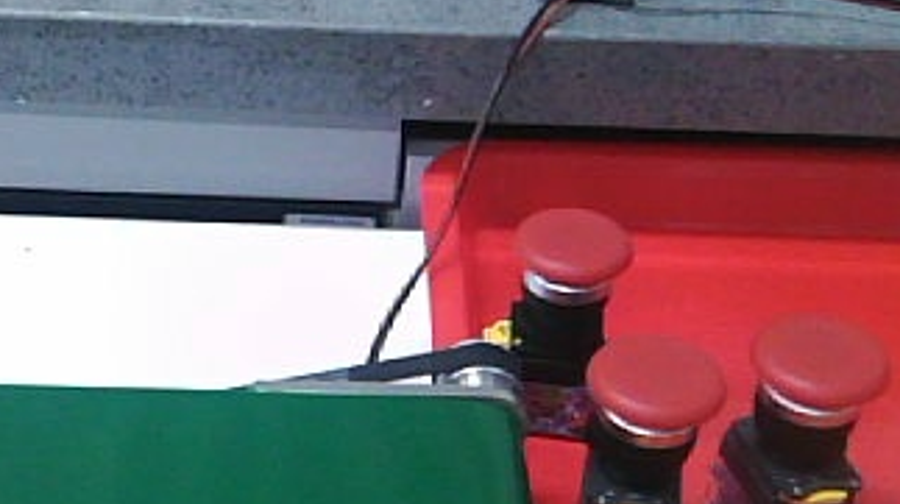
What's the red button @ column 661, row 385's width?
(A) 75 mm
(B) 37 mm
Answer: B
